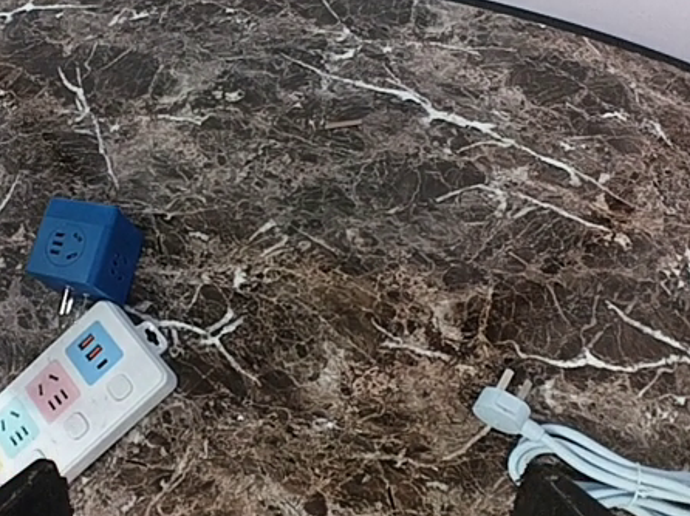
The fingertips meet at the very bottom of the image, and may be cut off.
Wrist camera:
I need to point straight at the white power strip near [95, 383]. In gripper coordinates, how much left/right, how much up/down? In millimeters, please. left: 134 mm, then down: 148 mm
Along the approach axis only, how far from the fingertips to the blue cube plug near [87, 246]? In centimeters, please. 23.9 cm
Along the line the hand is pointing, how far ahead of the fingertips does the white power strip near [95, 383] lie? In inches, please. 7.6 in
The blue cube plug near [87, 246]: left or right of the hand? left
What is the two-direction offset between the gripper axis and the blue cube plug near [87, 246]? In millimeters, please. left: 139 mm, then down: 68 mm
